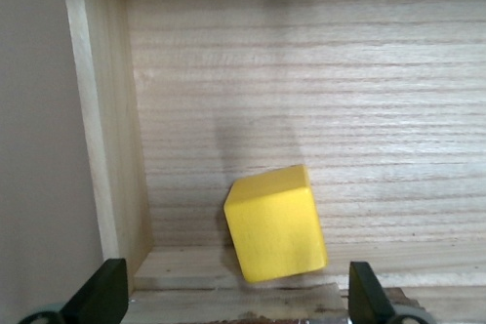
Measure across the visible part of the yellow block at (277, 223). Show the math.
Physical size ≈ 4.9 cm
Opposite edges: (231, 235), (317, 214)
Apparent size = sqrt((317 - 231)^2 + (235 - 214)^2) = 89 px
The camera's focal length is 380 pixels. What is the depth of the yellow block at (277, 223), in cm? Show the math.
Depth = focal length * physical size / apparent size = 380 * 4.9 / 89 = 20.9 cm
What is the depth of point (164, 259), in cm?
24.9
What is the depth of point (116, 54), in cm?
21.8
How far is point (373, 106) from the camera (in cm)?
23.8
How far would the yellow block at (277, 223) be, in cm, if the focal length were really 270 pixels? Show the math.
Depth = focal length * physical size / apparent size = 270 * 4.9 / 89 = 14.9 cm
